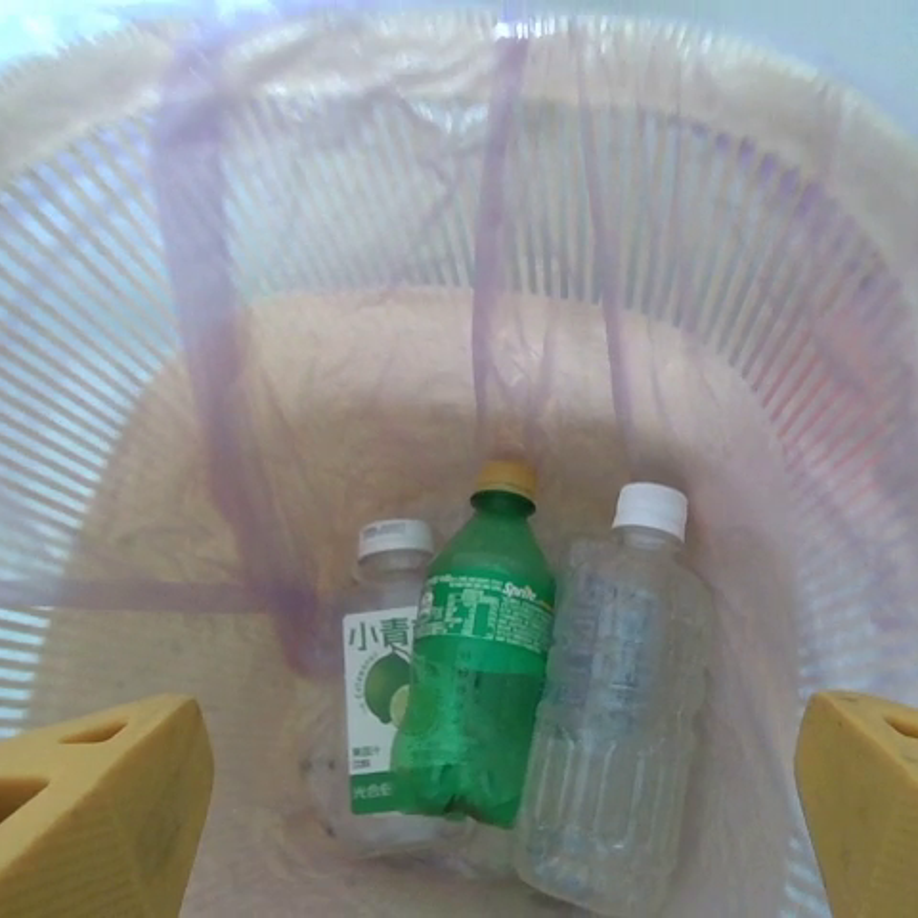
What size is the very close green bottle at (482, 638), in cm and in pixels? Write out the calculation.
Real span ≈ 15.8 cm
Edge pixels: (450, 813), (514, 464)
Span in the image = √((514 − 450)² + (813 − 464)²) = 355 px
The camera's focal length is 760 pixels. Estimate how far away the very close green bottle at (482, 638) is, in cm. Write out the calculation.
Depth = focal length × real span / span in the image = 760 × 15.8 / 355 = 33.8 cm
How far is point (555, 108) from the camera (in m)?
0.186
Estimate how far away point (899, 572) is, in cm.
15.3
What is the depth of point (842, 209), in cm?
16.1
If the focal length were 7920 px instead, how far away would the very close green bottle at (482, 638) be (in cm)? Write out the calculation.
Depth = focal length × real span / span in the image = 7920 × 15.8 / 355 = 352.5 cm
